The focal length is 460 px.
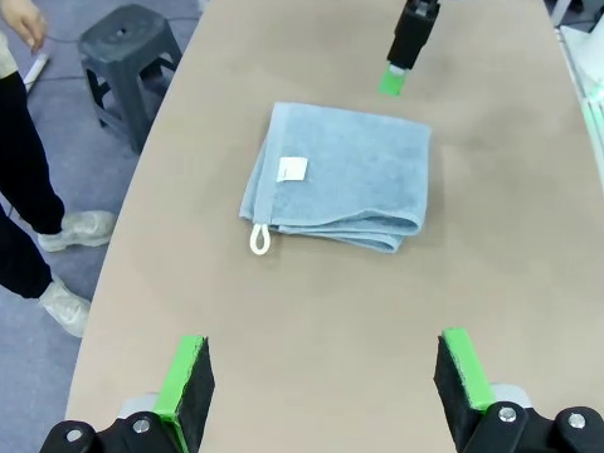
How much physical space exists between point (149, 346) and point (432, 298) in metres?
0.290

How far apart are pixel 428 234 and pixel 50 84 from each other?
1.974m

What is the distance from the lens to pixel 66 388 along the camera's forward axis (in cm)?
123.0

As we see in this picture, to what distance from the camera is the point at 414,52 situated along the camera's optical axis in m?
0.409

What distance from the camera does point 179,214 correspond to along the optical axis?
0.494m

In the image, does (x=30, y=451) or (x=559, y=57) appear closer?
(x=559, y=57)

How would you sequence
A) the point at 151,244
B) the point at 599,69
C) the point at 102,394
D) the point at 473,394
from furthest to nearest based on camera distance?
the point at 599,69
the point at 151,244
the point at 102,394
the point at 473,394

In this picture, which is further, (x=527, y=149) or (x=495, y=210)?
(x=527, y=149)

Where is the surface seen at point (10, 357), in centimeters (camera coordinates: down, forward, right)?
(43.2, 125.3, -96.8)

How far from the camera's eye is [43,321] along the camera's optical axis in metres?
1.316

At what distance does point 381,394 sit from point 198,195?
0.950 feet

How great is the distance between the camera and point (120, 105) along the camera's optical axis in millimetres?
1426

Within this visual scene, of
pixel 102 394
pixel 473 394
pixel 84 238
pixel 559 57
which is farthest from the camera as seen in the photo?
pixel 84 238

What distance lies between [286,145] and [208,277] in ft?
0.588

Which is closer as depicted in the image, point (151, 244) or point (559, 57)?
point (151, 244)

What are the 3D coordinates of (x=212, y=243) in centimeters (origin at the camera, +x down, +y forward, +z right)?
(1.8, 47.9, -9.6)

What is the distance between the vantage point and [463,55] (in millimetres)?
619

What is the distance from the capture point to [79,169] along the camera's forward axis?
5.264ft

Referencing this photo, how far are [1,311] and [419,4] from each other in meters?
1.560

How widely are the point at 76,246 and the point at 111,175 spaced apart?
297 millimetres

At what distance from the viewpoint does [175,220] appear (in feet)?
1.612

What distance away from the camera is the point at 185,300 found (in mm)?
449

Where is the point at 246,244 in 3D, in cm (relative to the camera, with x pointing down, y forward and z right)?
(1.9, 47.9, -5.9)
